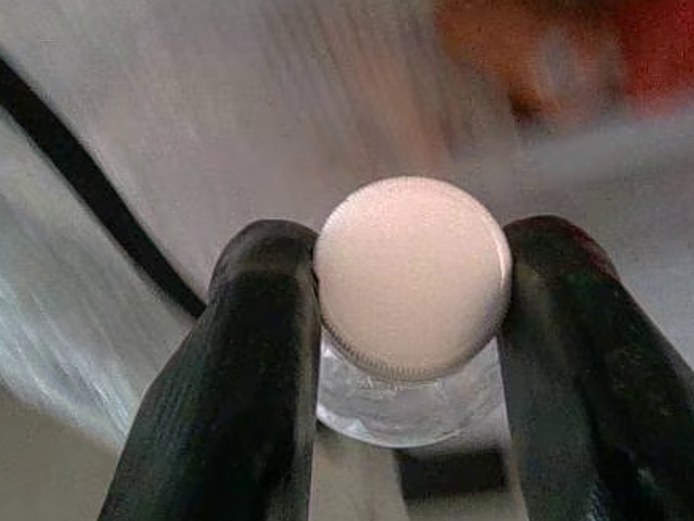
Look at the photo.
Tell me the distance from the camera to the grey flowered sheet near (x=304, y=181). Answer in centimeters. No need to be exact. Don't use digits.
not in frame
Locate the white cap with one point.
(x=413, y=277)
